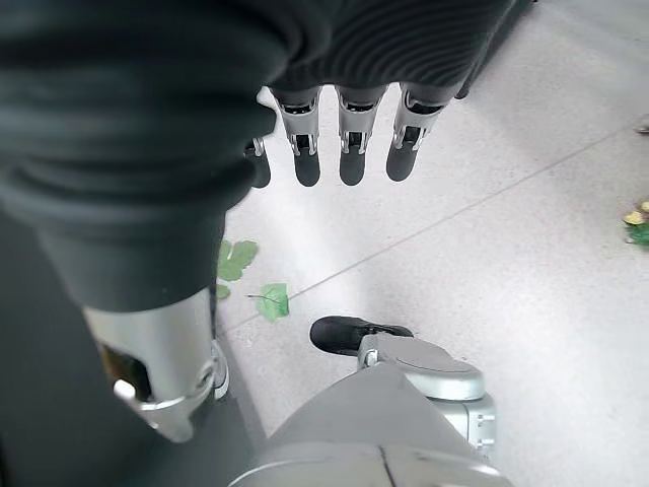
Of pixel (458, 411) and pixel (139, 289), which has the smaller depth?
Options: pixel (458, 411) | pixel (139, 289)
pixel (139, 289)
Estimate the distance from the camera to pixel (480, 70).
Options: 122.5 centimeters | 223.8 centimeters | 36.7 centimeters | 67.1 centimeters
67.1 centimeters
How far away from the viewer does pixel (107, 342) sit?
Options: 6.9 centimeters | 4.0 centimeters
6.9 centimeters
What distance is pixel (606, 363) from the camera at?
Options: 11.2 centimeters | 53.8 centimeters | 118.1 centimeters | 24.5 centimeters
53.8 centimeters
